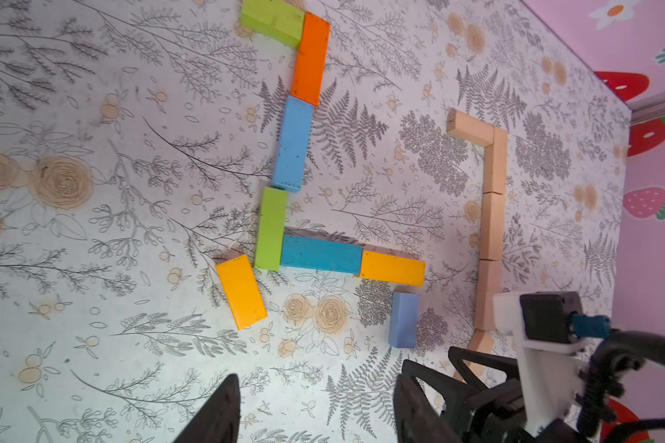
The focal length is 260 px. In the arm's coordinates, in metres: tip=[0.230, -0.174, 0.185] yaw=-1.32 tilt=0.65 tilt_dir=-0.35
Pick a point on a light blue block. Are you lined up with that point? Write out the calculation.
Light blue block: at (405, 302)
Spot straight below the gripper: (251, 303)
Error right in the image ~ 0.179 m
Error up in the image ~ -0.013 m
Image right, in the arm's axes = (cos(yaw), sin(yaw)) = (cos(-1.32), sin(-1.32)) = (0.248, -0.969)
Image up, in the arm's axes = (-sin(yaw), cos(yaw)) = (0.969, 0.248)
Move = error right * image right + error up * image up = 0.179 * (0.248, -0.969) + (-0.013) * (0.969, 0.248) = (0.032, -0.177) m
Goal = tip + move = (0.230, -0.174) + (0.032, -0.177) = (0.262, -0.351) m
Distance to move = sqrt(0.032**2 + (-0.177)**2) = 0.180 m
Lined up (within 0.02 m)? 0.180 >= 0.02, so no
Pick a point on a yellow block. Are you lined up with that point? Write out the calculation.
Yellow block: at (236, 273)
Spot straight below the gripper: (251, 303)
Error right in the image ~ -0.013 m
Error up in the image ~ 0.026 m
Image right, in the arm's axes = (cos(yaw), sin(yaw)) = (cos(-1.32), sin(-1.32)) = (0.248, -0.969)
Image up, in the arm's axes = (-sin(yaw), cos(yaw)) = (0.969, 0.248)
Move = error right * image right + error up * image up = -0.013 * (0.248, -0.969) + 0.026 * (0.969, 0.248) = (0.022, 0.019) m
Goal = tip + move = (0.230, -0.174) + (0.022, 0.019) = (0.252, -0.155) m
Distance to move = sqrt(0.022**2 + 0.019**2) = 0.029 m
Lined up (within 0.02 m)? 0.029 >= 0.02, so no
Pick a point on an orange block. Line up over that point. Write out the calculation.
Orange block: at (314, 42)
Spot straight below the gripper: (251, 303)
Error right in the image ~ 0.062 m
Error up in the image ~ 0.248 m
Image right, in the arm's axes = (cos(yaw), sin(yaw)) = (cos(-1.32), sin(-1.32)) = (0.248, -0.969)
Image up, in the arm's axes = (-sin(yaw), cos(yaw)) = (0.969, 0.248)
Move = error right * image right + error up * image up = 0.062 * (0.248, -0.969) + 0.248 * (0.969, 0.248) = (0.256, 0.001) m
Goal = tip + move = (0.230, -0.174) + (0.256, 0.001) = (0.486, -0.173) m
Distance to move = sqrt(0.256**2 + 0.001**2) = 0.256 m
Lined up before the move (within 0.02 m)? 0.256 >= 0.02, so no
